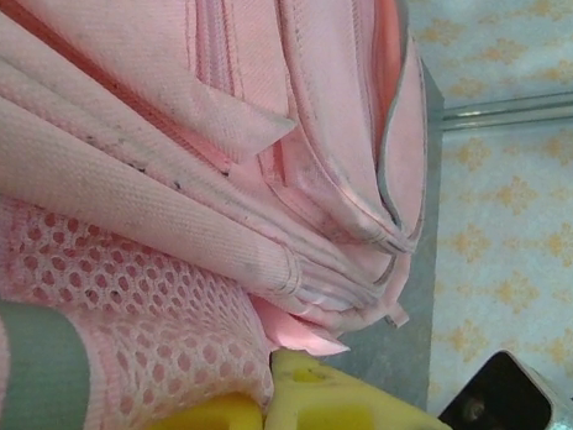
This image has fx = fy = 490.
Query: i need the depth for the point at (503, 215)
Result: Roughly 0.715m
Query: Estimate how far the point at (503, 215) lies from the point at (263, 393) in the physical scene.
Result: Roughly 0.716m
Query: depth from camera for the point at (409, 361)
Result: Roughly 0.584m
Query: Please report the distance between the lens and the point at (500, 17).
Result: Roughly 0.566m
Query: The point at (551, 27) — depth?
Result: Roughly 0.573m
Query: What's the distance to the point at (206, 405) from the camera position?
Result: Roughly 0.072m
